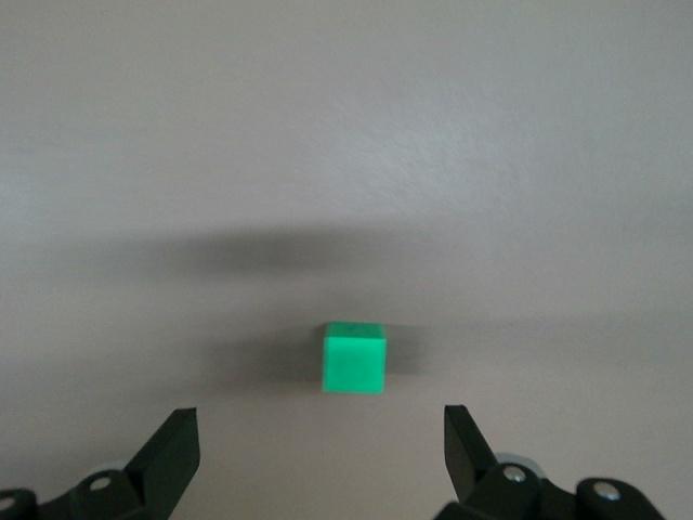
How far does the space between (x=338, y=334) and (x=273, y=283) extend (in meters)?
0.057

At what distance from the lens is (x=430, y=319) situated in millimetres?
278

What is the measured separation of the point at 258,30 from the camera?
0.255m

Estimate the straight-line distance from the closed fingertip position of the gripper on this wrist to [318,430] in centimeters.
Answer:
13.9

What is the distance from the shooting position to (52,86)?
261mm

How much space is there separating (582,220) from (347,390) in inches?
7.26

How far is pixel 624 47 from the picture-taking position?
25.4cm

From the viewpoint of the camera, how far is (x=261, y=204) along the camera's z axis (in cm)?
26.9

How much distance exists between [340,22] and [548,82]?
0.437 ft

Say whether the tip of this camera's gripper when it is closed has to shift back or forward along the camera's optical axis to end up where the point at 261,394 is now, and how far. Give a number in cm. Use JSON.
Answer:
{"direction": "forward", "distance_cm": 12.3}

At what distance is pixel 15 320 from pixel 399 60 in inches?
12.04

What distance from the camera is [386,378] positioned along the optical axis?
0.284 m

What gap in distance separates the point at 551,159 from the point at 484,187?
0.045 metres

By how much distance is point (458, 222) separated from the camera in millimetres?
270

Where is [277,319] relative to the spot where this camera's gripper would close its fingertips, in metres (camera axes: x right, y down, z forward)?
(-0.037, -0.022, 0.116)

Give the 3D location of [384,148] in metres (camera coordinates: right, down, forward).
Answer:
(0.022, -0.071, 0.264)

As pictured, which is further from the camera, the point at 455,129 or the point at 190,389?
the point at 190,389

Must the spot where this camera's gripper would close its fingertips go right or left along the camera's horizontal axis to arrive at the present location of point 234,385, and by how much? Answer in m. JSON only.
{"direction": "left", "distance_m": 0.068}

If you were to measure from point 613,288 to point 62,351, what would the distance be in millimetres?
374

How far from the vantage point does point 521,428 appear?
0.288 m

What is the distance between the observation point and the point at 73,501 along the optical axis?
97mm

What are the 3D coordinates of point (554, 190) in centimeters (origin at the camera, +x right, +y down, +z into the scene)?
(13.1, -4.6, 26.6)

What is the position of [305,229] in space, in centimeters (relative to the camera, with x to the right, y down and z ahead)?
(-2.8, -2.1, 27.1)
